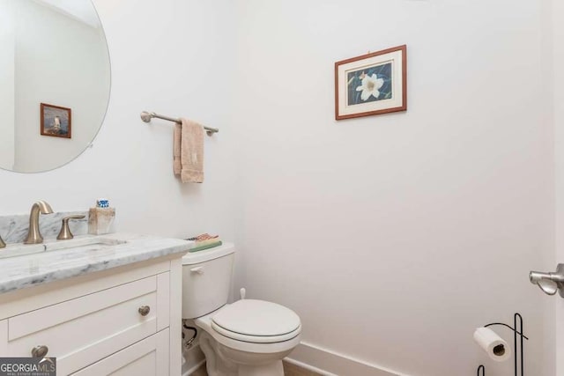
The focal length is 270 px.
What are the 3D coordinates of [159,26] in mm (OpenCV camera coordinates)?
(-659, -864, 1461)

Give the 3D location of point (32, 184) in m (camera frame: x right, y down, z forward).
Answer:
(-0.94, -0.01, 1.02)

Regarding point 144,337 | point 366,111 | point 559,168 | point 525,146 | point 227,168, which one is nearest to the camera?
point 559,168

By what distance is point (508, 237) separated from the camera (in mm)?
1182

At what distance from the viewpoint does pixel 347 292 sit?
5.12 ft

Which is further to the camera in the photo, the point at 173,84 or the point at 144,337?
the point at 173,84

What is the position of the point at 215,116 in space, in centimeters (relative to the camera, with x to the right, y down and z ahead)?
(-45, -48, 183)

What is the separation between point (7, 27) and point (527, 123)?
2068mm

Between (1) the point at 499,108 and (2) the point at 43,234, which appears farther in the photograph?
(1) the point at 499,108

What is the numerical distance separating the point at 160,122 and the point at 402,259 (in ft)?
4.80

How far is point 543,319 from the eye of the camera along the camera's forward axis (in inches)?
43.1

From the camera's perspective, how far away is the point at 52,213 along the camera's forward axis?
0.96 m

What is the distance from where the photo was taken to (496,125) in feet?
3.96

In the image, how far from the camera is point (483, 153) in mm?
1232

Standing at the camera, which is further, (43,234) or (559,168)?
(43,234)

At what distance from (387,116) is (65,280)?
1475mm

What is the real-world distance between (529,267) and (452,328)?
43 cm

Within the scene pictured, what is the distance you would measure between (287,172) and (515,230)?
1.17m

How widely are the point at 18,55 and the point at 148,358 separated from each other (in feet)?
3.94

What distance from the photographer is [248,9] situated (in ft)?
6.29

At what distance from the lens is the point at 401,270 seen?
1.41 meters

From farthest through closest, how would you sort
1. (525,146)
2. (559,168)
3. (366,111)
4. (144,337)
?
(366,111)
(525,146)
(144,337)
(559,168)

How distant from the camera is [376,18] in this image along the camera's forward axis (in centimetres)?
147
